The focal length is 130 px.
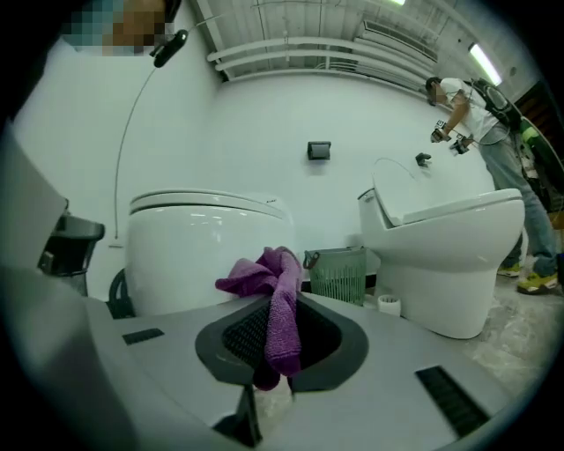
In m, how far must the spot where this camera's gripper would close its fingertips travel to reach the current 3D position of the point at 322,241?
0.85

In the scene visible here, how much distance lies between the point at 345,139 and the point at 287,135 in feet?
1.68

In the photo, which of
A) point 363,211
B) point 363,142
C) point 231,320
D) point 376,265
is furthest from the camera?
point 363,142

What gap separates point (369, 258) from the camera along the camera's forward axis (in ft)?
2.83

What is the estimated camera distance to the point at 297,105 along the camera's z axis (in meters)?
1.10

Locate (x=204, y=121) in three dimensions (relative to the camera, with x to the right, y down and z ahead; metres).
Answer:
(-0.891, -1.167, 1.145)

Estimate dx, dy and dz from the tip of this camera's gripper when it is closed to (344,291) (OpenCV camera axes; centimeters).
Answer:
(29.2, 26.0, 45.8)

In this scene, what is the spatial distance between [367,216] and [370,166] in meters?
0.61

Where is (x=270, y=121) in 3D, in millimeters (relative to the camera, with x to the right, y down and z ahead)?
(-126, -1007, 1089)

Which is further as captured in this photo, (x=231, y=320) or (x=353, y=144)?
(x=353, y=144)

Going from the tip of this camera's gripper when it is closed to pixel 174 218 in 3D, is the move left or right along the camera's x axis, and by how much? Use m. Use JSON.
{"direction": "left", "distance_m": 0.124}

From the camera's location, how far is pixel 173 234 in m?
0.13

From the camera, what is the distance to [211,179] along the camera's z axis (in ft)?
3.47

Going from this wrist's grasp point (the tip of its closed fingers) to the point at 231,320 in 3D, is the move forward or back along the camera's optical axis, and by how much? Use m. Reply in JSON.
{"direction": "back", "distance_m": 0.045}

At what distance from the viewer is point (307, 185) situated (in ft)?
3.19

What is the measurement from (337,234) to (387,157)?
88.6 centimetres

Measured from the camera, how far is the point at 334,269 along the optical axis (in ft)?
1.90

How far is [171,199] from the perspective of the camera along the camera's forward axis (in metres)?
0.13

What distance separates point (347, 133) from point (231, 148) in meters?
1.08

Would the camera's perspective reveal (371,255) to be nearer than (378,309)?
No

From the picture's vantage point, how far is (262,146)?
105.3cm

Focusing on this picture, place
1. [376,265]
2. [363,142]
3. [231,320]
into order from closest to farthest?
[231,320], [376,265], [363,142]

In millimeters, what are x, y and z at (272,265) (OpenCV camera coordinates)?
(-11, 38, 124)

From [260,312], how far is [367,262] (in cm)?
102.3

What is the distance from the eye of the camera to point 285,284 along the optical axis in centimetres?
10.0

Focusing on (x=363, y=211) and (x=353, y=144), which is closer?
(x=363, y=211)

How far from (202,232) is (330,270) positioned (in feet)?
1.90
